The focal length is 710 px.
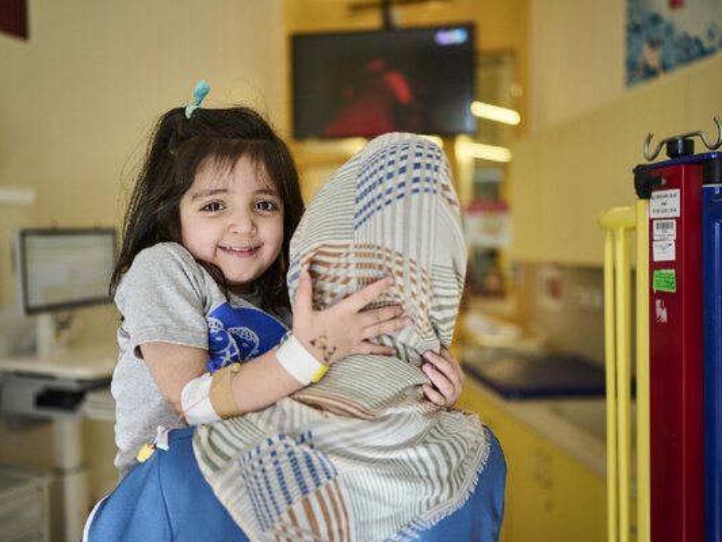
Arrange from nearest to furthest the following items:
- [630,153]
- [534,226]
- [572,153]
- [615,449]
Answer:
[615,449] → [630,153] → [572,153] → [534,226]

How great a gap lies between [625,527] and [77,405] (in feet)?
6.36

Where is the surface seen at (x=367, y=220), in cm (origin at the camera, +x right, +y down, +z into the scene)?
(1, -6, 82)

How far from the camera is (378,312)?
2.83 ft

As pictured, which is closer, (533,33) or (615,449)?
(615,449)

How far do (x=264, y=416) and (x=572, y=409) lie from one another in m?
2.44

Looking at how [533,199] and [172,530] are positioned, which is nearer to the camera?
[172,530]

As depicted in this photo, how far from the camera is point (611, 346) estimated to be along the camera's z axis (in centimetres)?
126

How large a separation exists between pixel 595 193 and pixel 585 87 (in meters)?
1.25

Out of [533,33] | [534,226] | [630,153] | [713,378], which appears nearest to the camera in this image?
[713,378]

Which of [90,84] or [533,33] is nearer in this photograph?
[90,84]

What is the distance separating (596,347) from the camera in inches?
134

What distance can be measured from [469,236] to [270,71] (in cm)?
160

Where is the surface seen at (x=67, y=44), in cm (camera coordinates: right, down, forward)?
(-123, -95, 296)

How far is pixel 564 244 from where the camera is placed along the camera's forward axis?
2745mm

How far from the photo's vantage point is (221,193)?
3.52 ft

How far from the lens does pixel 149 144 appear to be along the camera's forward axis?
1226 mm

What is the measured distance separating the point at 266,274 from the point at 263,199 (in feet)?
0.55

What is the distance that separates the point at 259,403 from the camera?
832mm

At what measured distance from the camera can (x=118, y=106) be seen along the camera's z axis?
3238 millimetres

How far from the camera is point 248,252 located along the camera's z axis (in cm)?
110

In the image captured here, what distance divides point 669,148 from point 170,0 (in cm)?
307

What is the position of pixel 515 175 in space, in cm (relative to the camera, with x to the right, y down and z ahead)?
(73, -45, 340)
